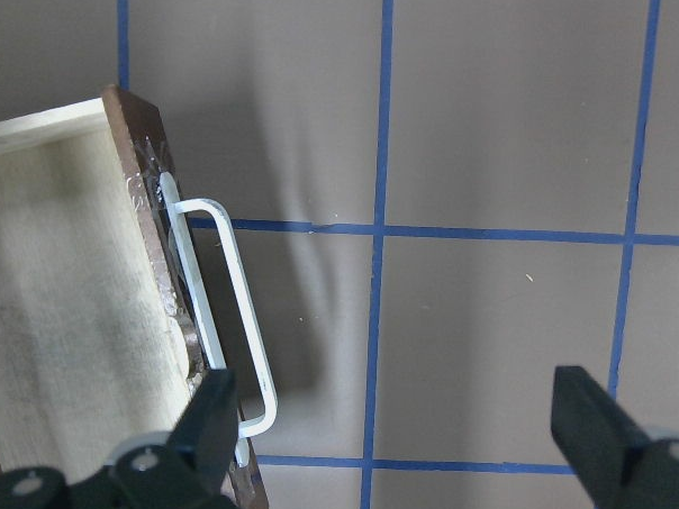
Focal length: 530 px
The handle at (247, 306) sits 40.0cm from the camera.
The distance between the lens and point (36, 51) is 48.5cm.
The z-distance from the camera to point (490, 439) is 53.5cm.
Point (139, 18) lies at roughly 48.0cm from the camera.
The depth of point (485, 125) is 48.9cm.
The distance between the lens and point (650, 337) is 51.3cm.
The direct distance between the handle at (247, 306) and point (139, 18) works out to 28.8cm.
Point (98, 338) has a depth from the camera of 45.9cm.
